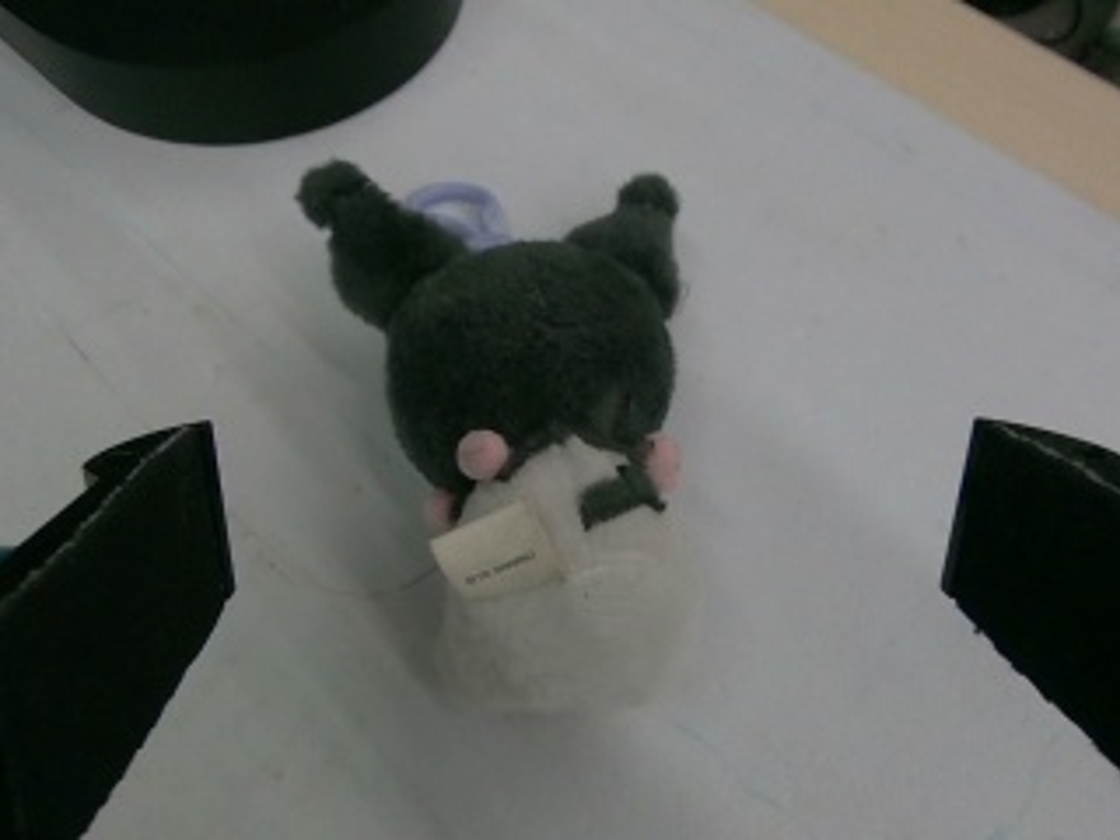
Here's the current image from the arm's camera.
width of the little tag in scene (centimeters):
1.8
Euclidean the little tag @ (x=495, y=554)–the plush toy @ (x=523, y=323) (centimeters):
4.9
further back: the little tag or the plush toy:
plush toy
